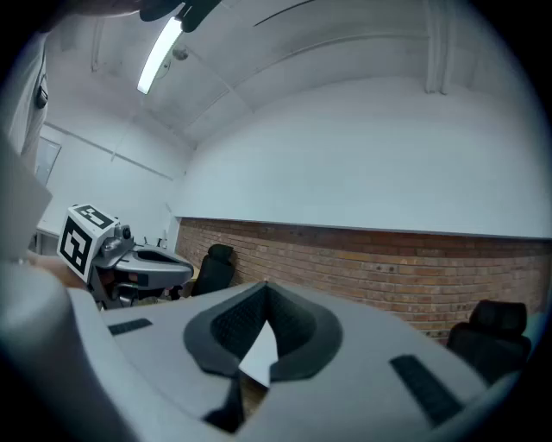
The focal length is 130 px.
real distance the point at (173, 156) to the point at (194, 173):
741mm
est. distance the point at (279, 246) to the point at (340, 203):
566mm
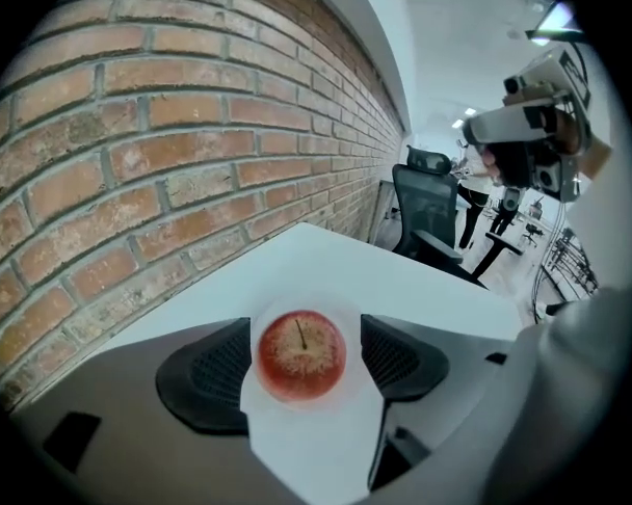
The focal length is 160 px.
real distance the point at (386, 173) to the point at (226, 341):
1753mm
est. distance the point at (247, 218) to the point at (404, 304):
323mm
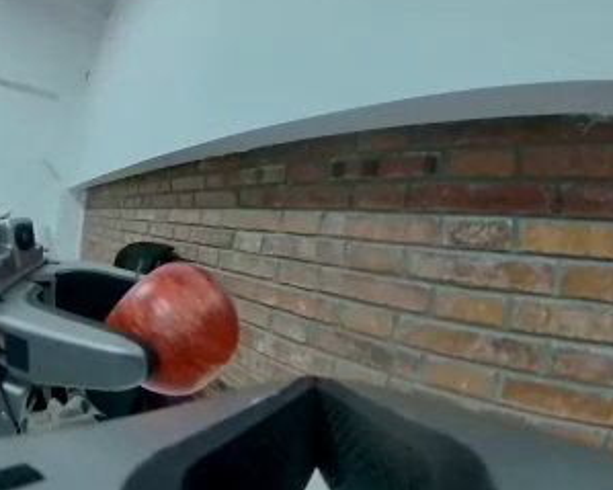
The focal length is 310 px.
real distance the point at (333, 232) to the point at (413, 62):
342mm
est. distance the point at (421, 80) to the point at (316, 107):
175mm
